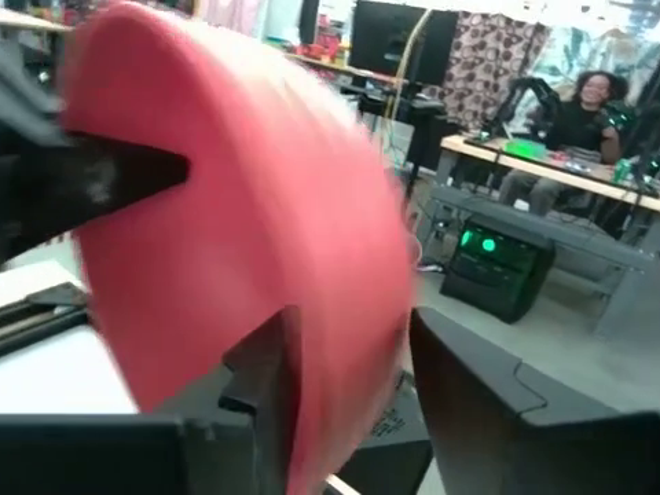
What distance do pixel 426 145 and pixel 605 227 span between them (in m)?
1.139

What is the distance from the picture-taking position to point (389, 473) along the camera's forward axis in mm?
923

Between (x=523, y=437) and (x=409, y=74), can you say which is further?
(x=409, y=74)

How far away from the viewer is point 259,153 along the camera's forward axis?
0.085 metres

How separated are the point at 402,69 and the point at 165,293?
2977 mm

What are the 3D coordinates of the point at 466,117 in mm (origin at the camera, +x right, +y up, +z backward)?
(910, 868, -3020)

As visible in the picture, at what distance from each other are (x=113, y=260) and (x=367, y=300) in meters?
0.154

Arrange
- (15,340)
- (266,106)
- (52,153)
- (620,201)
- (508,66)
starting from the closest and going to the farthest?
(266,106) → (52,153) → (15,340) → (620,201) → (508,66)

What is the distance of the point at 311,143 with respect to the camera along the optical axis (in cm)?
9.9

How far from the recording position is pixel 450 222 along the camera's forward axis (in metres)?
2.788

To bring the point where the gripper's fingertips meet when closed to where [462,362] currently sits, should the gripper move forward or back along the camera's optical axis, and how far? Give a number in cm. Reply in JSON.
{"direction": "back", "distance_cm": 3.3}

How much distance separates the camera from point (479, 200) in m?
2.600

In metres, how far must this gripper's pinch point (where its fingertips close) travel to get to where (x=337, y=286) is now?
0.026

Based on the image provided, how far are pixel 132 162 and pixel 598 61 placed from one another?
3642 mm

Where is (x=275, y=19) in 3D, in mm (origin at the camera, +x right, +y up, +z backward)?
(-475, 1975, -3854)

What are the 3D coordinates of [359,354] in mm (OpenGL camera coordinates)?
(6, -22, -93)

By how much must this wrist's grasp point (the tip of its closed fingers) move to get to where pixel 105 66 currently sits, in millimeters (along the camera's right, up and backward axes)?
(-87, 85, -48)

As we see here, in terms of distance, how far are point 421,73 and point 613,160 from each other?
49.72 inches

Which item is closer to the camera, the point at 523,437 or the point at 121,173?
the point at 523,437

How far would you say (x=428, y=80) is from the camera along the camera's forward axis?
115.51 inches

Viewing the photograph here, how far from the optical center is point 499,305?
2.427 m

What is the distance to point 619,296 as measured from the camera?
7.875 feet

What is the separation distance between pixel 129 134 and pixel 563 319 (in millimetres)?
2826

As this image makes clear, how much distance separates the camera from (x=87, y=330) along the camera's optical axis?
596 mm

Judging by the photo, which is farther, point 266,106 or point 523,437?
point 266,106

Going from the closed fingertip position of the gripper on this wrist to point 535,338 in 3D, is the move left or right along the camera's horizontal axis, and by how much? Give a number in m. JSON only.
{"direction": "right", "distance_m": 1.048}

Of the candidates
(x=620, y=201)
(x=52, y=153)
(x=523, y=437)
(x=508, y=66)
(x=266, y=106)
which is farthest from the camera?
(x=508, y=66)
